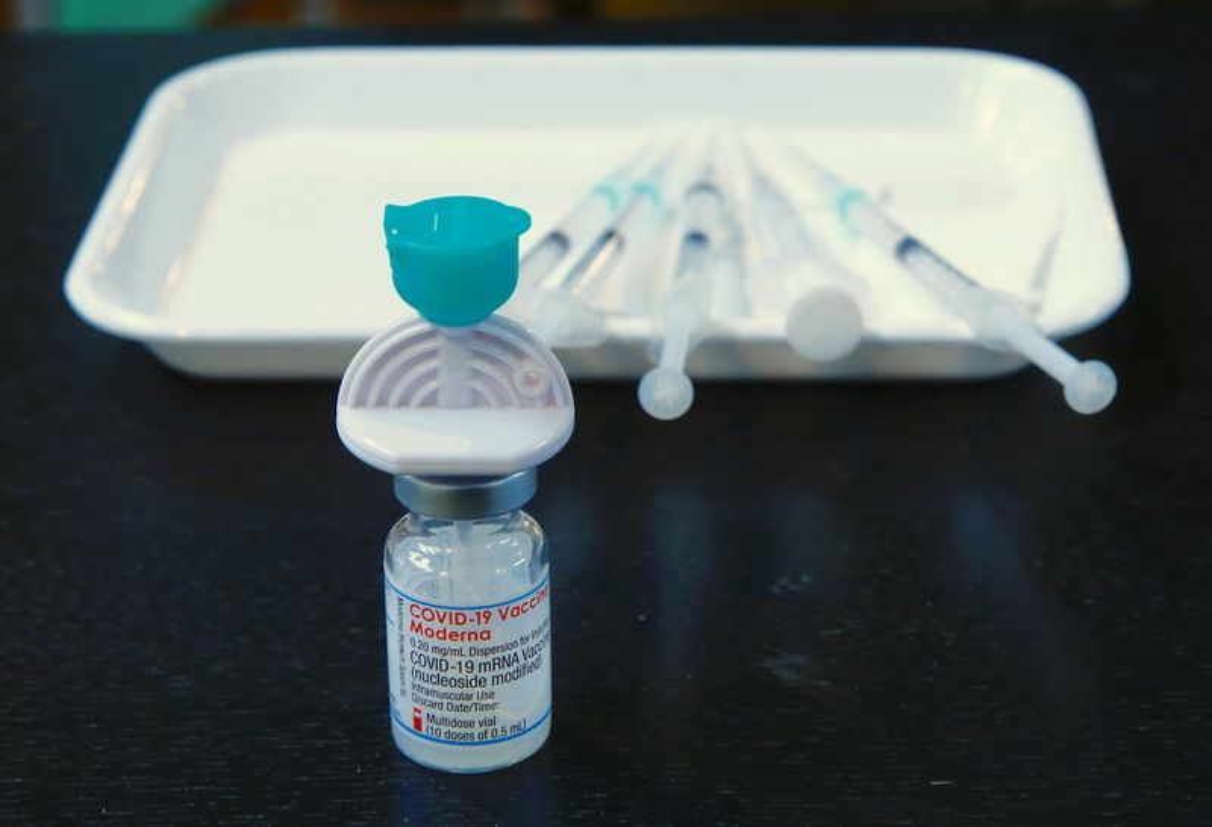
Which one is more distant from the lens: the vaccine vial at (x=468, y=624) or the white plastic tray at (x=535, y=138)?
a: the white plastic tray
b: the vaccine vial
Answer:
a
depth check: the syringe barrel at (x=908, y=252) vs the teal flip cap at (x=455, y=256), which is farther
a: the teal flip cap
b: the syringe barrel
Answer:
b
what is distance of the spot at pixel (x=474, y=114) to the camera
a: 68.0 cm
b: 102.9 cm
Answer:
a
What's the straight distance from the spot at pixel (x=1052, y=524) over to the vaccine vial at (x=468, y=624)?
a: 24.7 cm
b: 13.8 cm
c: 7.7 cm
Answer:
b
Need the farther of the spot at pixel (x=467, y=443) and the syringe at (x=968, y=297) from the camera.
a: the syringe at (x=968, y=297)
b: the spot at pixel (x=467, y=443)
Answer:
a
